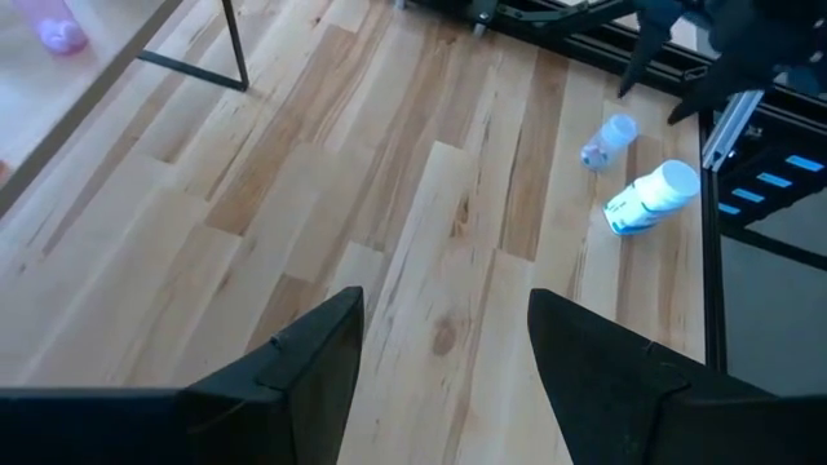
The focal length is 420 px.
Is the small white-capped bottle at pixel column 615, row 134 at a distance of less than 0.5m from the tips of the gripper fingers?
Yes

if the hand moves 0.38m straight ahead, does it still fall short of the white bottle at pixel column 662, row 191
No

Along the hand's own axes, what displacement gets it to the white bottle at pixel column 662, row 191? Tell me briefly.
You'd move 0.211m to the right, 0.035m down and 0.271m forward.

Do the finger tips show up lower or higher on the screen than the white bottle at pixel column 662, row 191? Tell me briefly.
In the photo, the finger tips appear lower than the white bottle at pixel column 662, row 191.

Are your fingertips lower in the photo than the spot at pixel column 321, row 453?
No.

